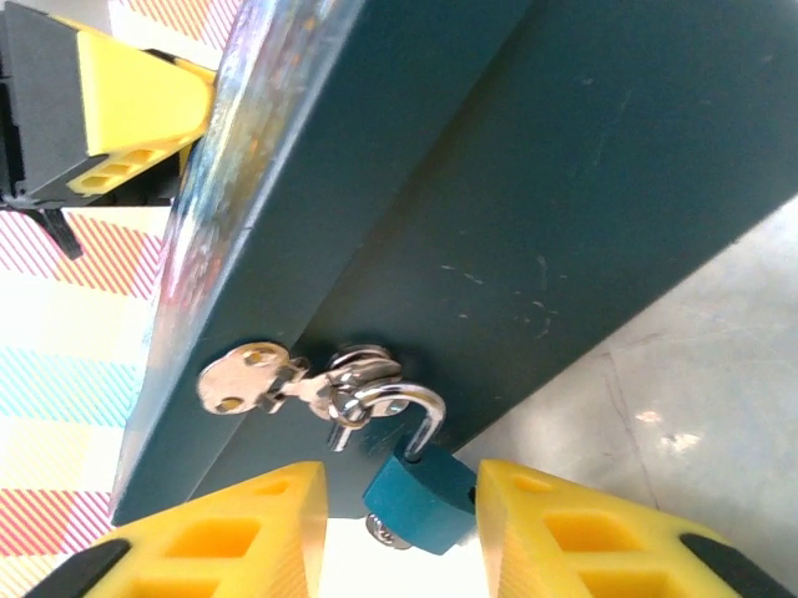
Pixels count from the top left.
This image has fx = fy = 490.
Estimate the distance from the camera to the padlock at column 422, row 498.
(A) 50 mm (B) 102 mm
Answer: (B) 102 mm
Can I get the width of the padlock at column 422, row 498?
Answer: 23 mm
